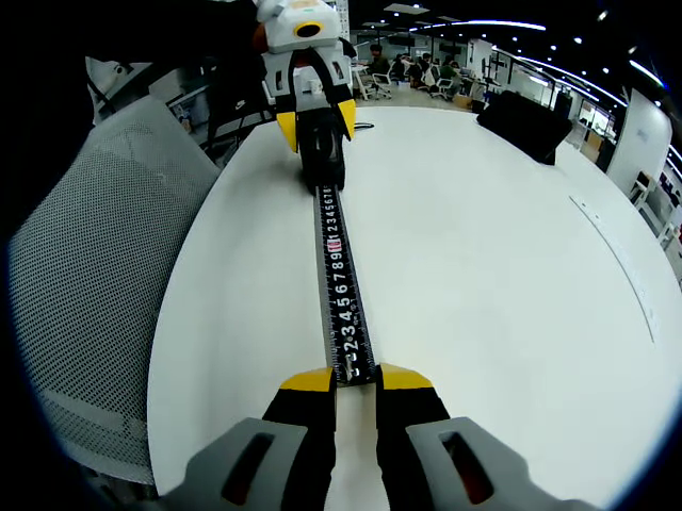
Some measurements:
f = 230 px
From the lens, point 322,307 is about 15.2 centimetres away.
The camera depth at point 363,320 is 13.4 centimetres.
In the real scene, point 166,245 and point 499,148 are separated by 57.2 centimetres, point to point.
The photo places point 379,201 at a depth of 22.5 centimetres.
